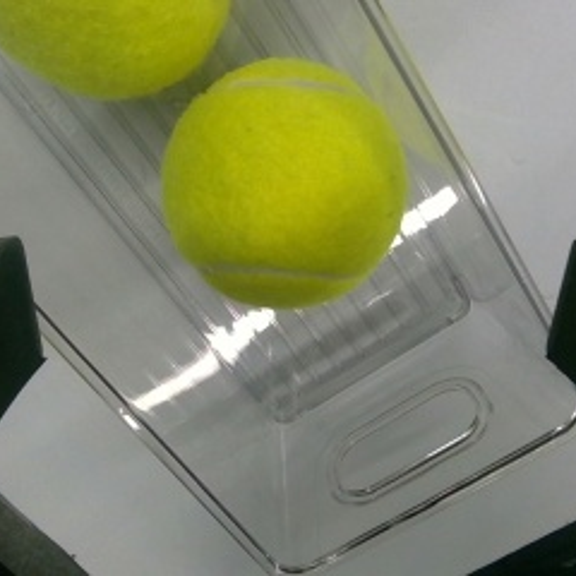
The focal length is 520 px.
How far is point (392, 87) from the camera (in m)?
0.172
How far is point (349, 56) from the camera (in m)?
0.168
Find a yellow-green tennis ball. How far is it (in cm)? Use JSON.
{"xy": [114, 49], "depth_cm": 11.3}
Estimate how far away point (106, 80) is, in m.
0.122
